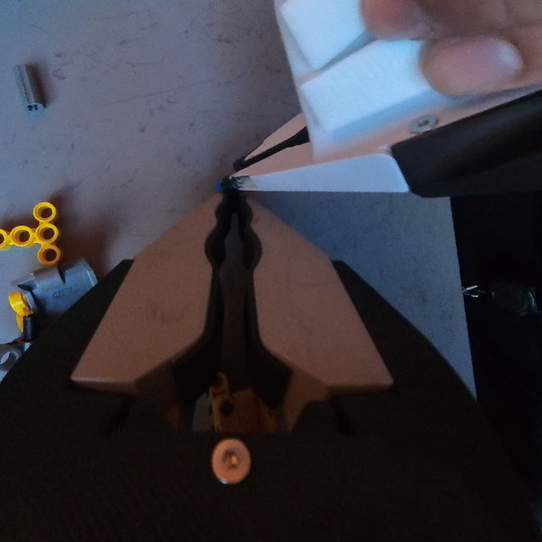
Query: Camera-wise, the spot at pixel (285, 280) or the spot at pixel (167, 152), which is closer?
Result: The spot at pixel (285, 280) is closest.
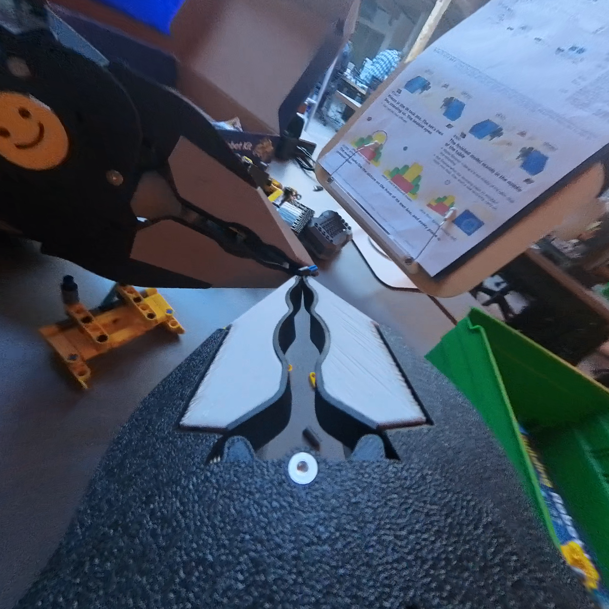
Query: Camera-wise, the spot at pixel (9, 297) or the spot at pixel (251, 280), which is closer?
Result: The spot at pixel (251, 280) is closest.
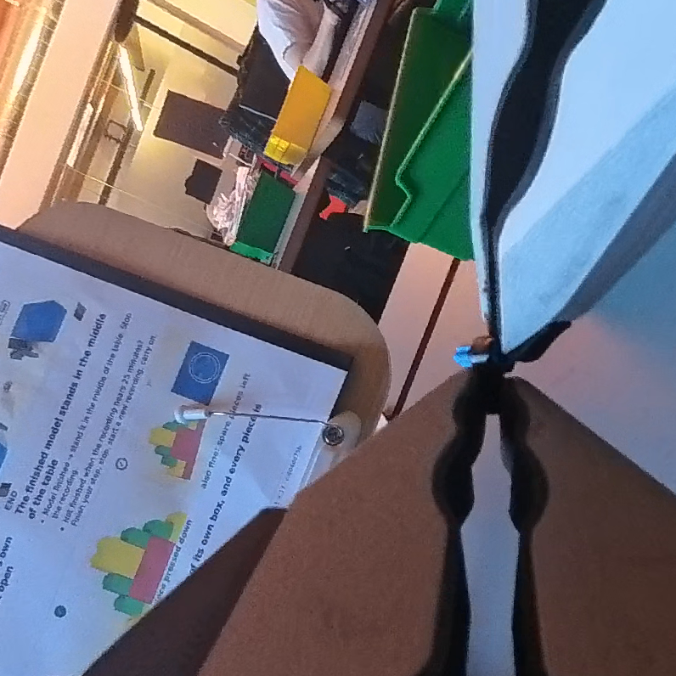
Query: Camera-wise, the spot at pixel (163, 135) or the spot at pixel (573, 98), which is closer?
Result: The spot at pixel (573, 98) is closest.
